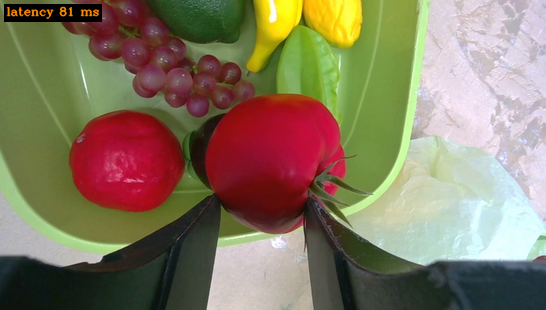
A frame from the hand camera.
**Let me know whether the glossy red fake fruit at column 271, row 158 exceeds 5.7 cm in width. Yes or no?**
Yes.

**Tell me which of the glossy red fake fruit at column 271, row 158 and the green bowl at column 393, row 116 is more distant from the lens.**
green bowl

